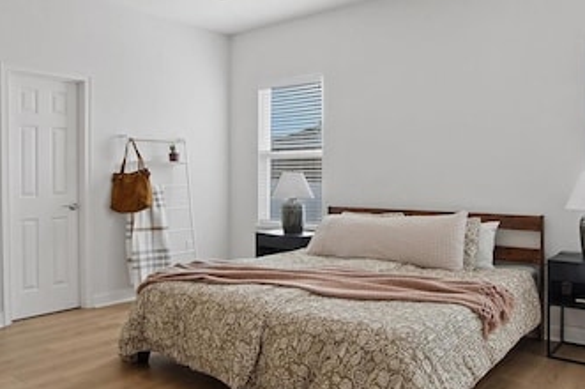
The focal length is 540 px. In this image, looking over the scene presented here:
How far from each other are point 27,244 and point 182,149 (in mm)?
1674

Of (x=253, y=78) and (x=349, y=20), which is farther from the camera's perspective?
(x=253, y=78)

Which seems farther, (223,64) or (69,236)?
(223,64)

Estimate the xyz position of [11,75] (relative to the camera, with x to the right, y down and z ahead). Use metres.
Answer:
(-2.25, -0.97, 4.45)

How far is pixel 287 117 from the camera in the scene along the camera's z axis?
5611mm

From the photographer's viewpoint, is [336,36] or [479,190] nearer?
[479,190]

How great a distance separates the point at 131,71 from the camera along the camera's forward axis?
16.9 feet

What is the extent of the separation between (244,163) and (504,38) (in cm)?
304

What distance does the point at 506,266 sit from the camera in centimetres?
381

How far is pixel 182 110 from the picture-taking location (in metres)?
5.60

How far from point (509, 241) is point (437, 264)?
699mm

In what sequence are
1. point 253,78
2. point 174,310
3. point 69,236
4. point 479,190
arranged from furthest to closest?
point 253,78, point 69,236, point 479,190, point 174,310

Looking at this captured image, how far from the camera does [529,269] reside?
12.1 feet

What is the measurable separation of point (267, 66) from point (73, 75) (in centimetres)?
189

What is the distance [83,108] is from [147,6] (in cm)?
112

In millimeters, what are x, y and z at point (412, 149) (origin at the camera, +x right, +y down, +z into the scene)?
(1021, -387, 4514)

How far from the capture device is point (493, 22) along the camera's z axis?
3.98 metres

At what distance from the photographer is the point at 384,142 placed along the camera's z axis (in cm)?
471

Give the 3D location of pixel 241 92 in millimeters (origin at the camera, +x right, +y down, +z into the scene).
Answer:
(-553, -1125, 5934)

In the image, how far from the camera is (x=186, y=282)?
334 centimetres

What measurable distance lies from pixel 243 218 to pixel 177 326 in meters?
2.83

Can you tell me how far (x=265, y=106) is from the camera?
5.78 m

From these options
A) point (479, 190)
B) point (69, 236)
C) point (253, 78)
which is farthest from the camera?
point (253, 78)
